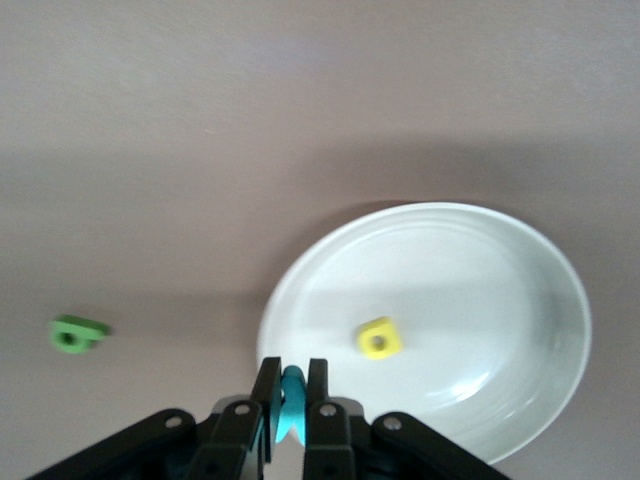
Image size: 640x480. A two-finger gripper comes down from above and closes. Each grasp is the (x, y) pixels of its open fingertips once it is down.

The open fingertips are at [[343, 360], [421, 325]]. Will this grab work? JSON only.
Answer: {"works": true}

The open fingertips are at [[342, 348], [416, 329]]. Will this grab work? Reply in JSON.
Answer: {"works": true}

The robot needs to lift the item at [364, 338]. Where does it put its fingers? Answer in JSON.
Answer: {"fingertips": [[343, 345], [417, 331]]}

